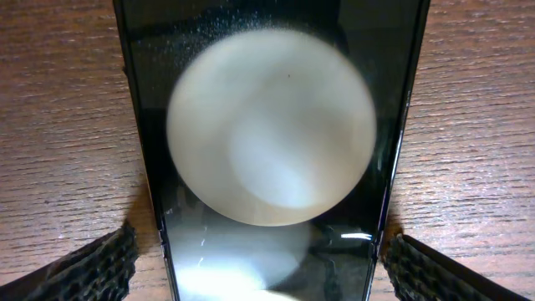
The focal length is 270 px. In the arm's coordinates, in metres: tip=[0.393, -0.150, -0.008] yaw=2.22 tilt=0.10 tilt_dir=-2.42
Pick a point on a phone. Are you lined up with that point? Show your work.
Phone: at (305, 262)
Going straight down, the gripper lands at: (265, 244)
Error right in the image: about 0.015 m
Error up in the image: about -0.008 m
Image right, in the arm's axes = (cos(yaw), sin(yaw)) = (cos(2.22), sin(2.22)) = (-0.605, 0.797)
Image up, in the arm's axes = (-sin(yaw), cos(yaw)) = (-0.797, -0.605)
Move = error right * image right + error up * image up = 0.015 * (-0.605, 0.797) + (-0.008) * (-0.797, -0.605) = (-0.003, 0.017) m
Goal = tip + move = (0.393, -0.150) + (-0.003, 0.017) = (0.390, -0.133) m
Length of the move = sqrt((-0.003)^2 + 0.017^2) = 0.017 m
Lined up (within 0.02 m)? 0.017 < 0.02, so yes
